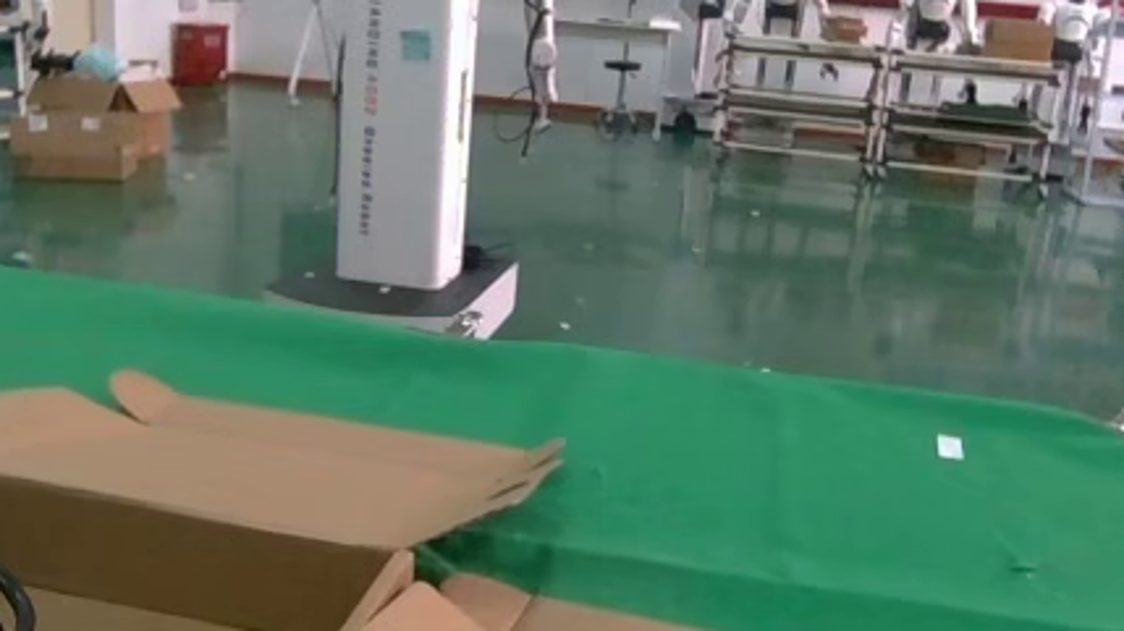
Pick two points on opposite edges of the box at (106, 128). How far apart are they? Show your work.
Real span: about 73.0 cm
Opposite edges: (11, 128), (168, 128)
Span in pixels = 168 - 11 = 157 px
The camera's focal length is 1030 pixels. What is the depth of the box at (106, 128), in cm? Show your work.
Depth = focal length * real span / span in pixels = 1030 * 73.0 / 157 = 478.9 cm
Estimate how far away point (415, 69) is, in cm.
249.2
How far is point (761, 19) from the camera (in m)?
6.17
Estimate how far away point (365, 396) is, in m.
0.73
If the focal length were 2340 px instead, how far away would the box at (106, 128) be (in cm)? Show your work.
Depth = focal length * real span / span in pixels = 2340 * 73.0 / 157 = 1088.0 cm
